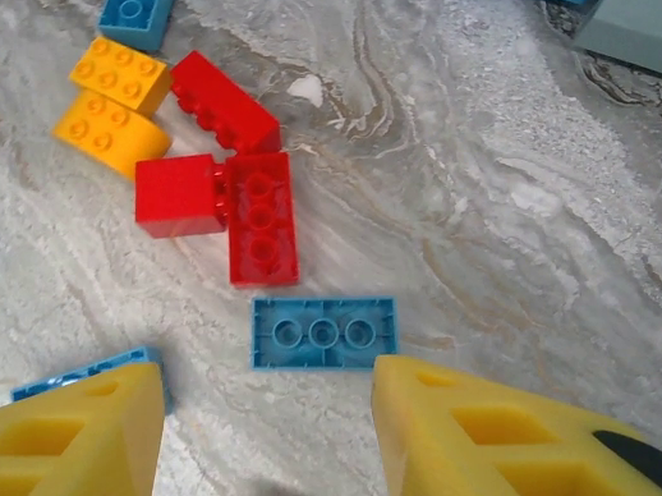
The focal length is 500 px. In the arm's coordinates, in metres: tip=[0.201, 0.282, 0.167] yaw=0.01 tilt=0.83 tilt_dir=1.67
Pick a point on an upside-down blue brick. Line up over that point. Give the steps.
Upside-down blue brick: at (322, 333)
Where the gripper would land: (298, 390)
Error right in the picture ~ 0.012 m
Error up in the picture ~ 0.024 m
Picture right, in the arm's axes = (cos(yaw), sin(yaw)) = (cos(0.01), sin(0.01)) = (1.000, 0.010)
Picture up, in the arm's axes = (-sin(yaw), cos(yaw)) = (-0.010, 1.000)
Move = error right * picture right + error up * picture up = 0.012 * (1.000, 0.010) + 0.024 * (-0.010, 1.000) = (0.012, 0.024) m
New position = tip + move = (0.201, 0.282) + (0.012, 0.024) = (0.213, 0.306) m
Distance to move = sqrt(0.012**2 + 0.024**2) = 0.027 m
Lined up before the move (within 0.02 m)? 0.027 >= 0.02, so no
